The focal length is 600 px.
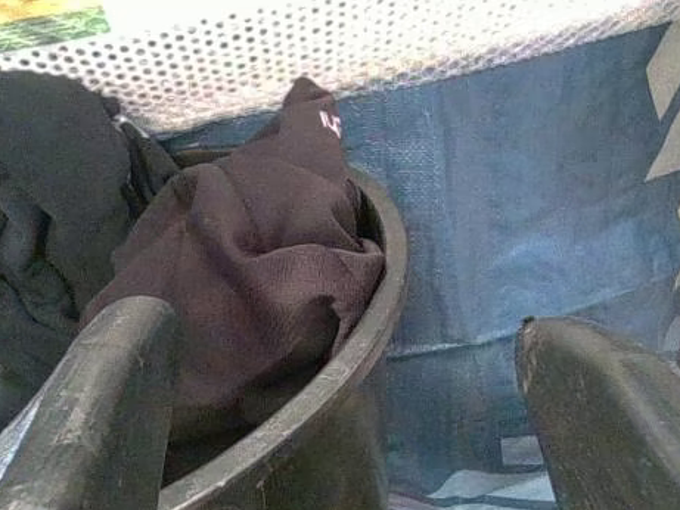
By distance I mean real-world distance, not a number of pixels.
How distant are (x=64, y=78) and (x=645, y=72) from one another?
0.410 m

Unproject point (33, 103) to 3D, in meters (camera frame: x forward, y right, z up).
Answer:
(0.274, -0.146, 0.072)

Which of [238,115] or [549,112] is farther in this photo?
[549,112]

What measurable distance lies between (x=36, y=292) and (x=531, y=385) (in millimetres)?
277

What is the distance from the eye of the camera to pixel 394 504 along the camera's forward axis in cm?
57.6

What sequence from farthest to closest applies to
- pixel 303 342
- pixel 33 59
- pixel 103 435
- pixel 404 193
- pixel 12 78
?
pixel 404 193, pixel 33 59, pixel 12 78, pixel 303 342, pixel 103 435

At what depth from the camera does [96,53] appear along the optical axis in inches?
12.90

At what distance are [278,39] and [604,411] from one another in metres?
0.318

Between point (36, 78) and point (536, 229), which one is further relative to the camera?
point (536, 229)

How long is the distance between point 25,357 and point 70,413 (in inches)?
10.98

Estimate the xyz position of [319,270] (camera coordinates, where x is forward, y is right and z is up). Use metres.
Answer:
(0.216, -0.008, -0.006)

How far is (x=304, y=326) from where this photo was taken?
0.215 metres

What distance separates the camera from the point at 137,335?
8.0 cm

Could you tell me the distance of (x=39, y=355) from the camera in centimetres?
30.2

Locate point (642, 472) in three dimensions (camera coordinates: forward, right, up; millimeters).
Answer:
(69, 34, -25)

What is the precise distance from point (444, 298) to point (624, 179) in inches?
7.03

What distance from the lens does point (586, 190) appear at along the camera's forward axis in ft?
1.600

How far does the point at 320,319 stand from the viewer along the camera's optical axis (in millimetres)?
214

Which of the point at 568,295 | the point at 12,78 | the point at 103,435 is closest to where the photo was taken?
the point at 103,435

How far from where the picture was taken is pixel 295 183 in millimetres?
249

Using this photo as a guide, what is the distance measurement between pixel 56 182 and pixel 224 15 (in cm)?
13.4

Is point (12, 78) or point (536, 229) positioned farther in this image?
point (536, 229)

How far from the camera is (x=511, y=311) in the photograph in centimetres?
49.3
